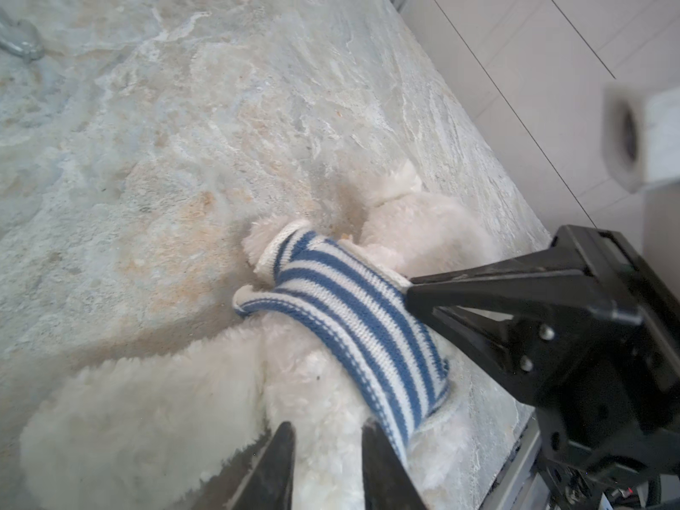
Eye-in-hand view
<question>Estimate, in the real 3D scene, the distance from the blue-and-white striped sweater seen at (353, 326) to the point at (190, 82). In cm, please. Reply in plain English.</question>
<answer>The distance is about 28.0 centimetres.</answer>
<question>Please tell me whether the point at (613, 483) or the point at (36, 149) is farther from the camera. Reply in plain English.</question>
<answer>the point at (36, 149)</answer>
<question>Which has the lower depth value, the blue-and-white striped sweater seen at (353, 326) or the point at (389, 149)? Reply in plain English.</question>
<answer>The blue-and-white striped sweater seen at (353, 326) is the nearer one.</answer>
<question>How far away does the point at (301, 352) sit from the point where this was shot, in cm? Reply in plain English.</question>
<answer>Approximately 14.1 centimetres.</answer>
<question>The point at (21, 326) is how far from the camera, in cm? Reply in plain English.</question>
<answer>14.7 centimetres, roughly.</answer>
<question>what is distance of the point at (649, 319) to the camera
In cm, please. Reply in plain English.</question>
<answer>Approximately 11.3 centimetres.</answer>
